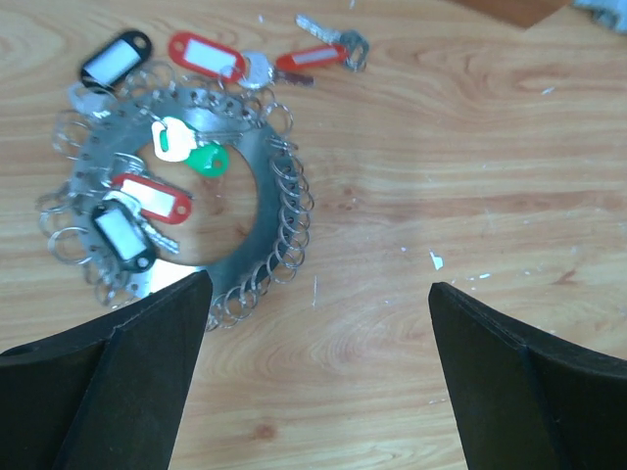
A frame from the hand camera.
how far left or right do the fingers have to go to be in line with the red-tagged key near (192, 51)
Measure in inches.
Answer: 3.3 inches to the left
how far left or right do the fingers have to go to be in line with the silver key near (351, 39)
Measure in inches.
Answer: 0.7 inches to the right
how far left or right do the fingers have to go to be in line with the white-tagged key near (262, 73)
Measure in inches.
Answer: 1.6 inches to the left
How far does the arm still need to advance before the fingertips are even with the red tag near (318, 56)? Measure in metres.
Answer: 0.173 metres
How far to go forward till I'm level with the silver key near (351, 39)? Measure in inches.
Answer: 7.5 inches
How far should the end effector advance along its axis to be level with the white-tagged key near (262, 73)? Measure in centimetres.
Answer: 16.2 centimetres
